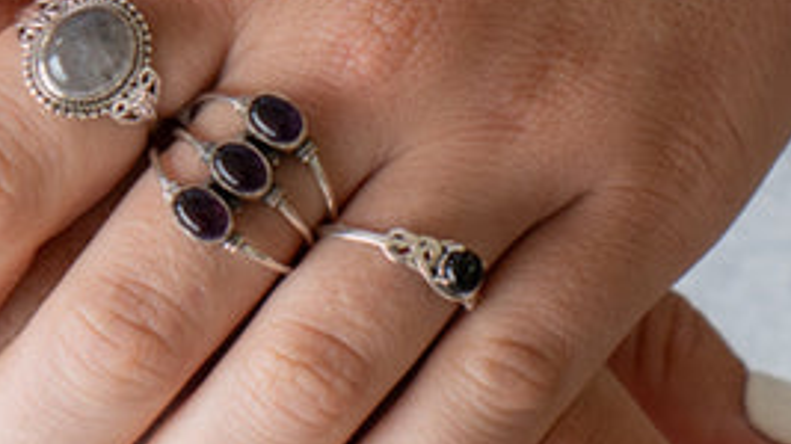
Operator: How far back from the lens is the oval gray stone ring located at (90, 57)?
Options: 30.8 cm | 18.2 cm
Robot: 30.8 cm
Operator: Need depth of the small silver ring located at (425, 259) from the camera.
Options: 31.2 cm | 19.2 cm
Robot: 31.2 cm
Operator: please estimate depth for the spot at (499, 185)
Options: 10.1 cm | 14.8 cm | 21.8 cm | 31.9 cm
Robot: 31.9 cm
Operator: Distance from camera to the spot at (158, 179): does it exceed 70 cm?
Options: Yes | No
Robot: No
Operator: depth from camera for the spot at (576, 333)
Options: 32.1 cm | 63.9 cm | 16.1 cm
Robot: 32.1 cm
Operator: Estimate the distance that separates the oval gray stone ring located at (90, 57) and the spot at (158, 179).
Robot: 1.6 cm
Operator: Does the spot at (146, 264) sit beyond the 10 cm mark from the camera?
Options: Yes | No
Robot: Yes
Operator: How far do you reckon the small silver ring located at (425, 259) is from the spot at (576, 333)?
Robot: 2.2 cm
